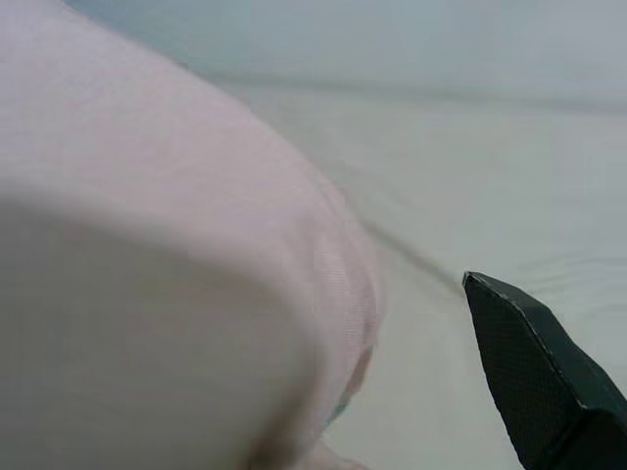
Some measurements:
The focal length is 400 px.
**Question:** the camera and the point at (536,376) less than 0.17 meters apart? Answer yes or no.
**Answer:** yes

**Question:** distance from camera to the point at (533,453)? Round it.
**Answer:** about 0.08 meters

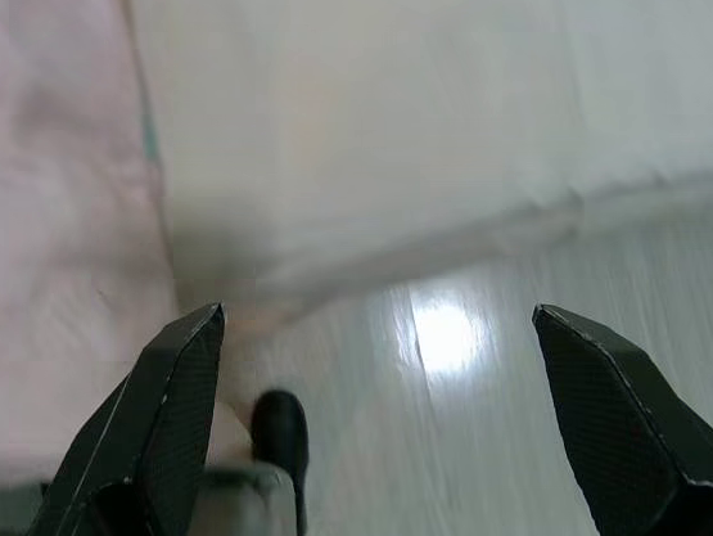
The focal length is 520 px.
**Question:** the camera and the point at (484,418) less than 1 meter apart? Answer yes or no.
**Answer:** yes

**Question:** distance from camera to the point at (594,43)? Round it.
**Answer:** about 0.28 meters

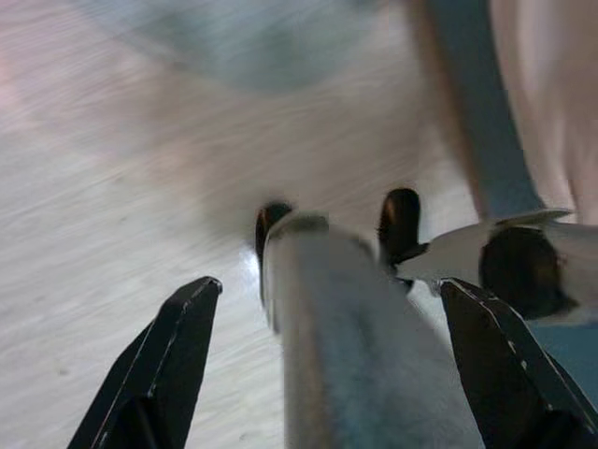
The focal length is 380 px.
**Question:** the camera and the point at (548,30) less than 0.8 meters apart? Answer yes or no.
**Answer:** yes

**Question:** distance from camera to the point at (31,32)? Round it.
**Answer:** about 0.58 meters

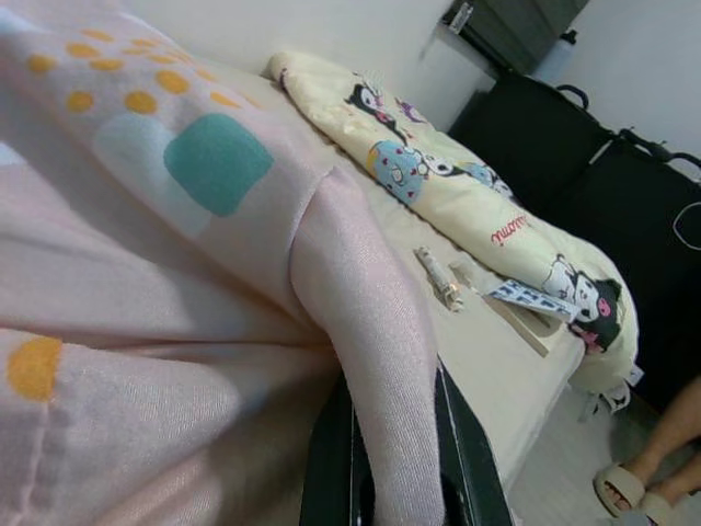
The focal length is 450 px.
**Question:** the camera and the point at (232,289) less than 0.2 meters apart? Answer yes or no.
**Answer:** yes

**Question:** distance from camera to the point at (229,335)? Round it.
**Answer:** about 0.09 meters

